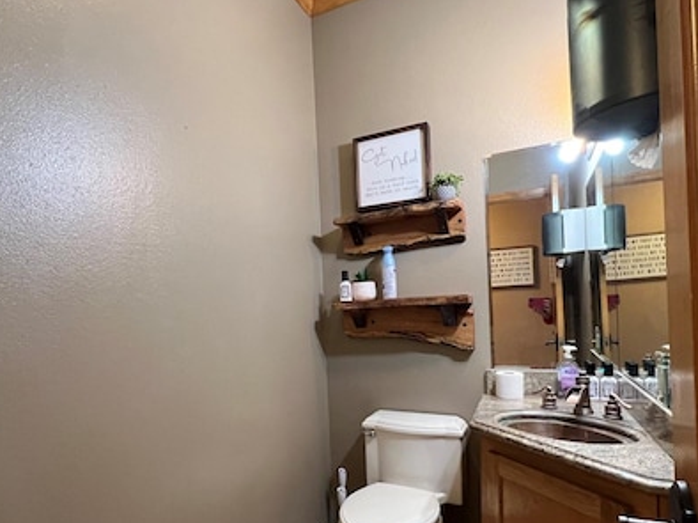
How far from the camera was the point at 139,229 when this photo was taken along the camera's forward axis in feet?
3.79

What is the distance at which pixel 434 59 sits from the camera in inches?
87.0

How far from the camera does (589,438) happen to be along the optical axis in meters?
1.50

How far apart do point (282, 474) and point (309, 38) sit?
218 centimetres

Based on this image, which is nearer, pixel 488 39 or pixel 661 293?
pixel 661 293

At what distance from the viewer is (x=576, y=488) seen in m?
1.12

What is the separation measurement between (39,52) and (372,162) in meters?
1.50

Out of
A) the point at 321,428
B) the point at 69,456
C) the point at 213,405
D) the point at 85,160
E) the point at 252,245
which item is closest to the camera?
the point at 69,456

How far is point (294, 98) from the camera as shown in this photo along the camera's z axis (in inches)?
86.5

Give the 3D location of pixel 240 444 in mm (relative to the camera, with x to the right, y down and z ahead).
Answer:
(-412, 683, 1465)

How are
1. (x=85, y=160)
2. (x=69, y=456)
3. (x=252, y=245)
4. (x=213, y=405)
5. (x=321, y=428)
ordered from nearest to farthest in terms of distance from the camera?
(x=69, y=456)
(x=85, y=160)
(x=213, y=405)
(x=252, y=245)
(x=321, y=428)

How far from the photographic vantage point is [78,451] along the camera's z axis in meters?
0.88

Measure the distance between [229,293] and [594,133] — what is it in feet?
3.96

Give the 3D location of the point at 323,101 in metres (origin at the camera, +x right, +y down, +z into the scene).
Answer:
(-0.17, -0.81, 2.39)

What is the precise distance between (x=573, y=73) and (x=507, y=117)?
2.44 feet

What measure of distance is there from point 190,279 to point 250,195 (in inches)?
20.7

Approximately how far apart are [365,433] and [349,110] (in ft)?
5.25

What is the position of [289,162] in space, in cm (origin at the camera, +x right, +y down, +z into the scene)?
(-31, -45, 208)

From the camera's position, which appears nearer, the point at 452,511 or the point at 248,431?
the point at 248,431

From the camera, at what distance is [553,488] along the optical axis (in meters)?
1.18

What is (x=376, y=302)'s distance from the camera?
204 cm

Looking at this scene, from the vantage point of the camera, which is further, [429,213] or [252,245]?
[429,213]

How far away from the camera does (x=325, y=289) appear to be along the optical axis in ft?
7.46
